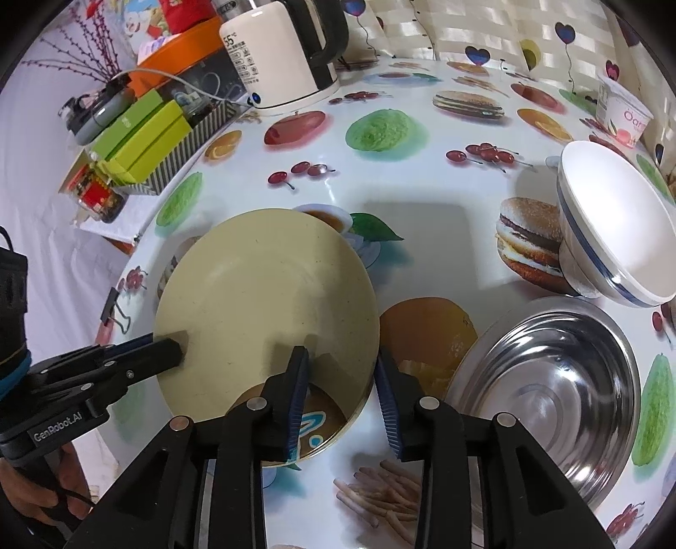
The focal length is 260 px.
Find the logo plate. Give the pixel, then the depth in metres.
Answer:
(312, 427), 0.108 metres

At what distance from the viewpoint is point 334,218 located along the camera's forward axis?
0.199 meters

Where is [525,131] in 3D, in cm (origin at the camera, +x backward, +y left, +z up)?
(-19.7, -21.3, 17.7)

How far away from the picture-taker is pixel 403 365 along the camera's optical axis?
0.463 ft

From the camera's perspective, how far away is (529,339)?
0.347 ft

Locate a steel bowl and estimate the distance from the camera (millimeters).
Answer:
[549,392], 106 millimeters

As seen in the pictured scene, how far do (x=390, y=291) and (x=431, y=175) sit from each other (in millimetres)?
112

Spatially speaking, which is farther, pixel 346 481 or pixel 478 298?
pixel 478 298

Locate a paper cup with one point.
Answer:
(621, 113)

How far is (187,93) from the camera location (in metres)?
0.346

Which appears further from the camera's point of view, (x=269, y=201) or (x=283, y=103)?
(x=283, y=103)

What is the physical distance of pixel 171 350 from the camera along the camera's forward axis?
13.1 cm

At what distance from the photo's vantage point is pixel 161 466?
1.85 inches

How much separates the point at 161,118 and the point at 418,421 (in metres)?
0.512

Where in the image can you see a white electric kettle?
[278, 55]

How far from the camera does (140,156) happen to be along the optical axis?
295mm

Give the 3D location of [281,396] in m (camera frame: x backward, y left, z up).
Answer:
(-0.083, 0.019, -0.038)

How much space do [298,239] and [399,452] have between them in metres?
0.119

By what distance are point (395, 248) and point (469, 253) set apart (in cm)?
5.2

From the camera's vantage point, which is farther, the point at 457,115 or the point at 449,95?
the point at 449,95

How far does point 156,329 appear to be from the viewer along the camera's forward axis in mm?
147
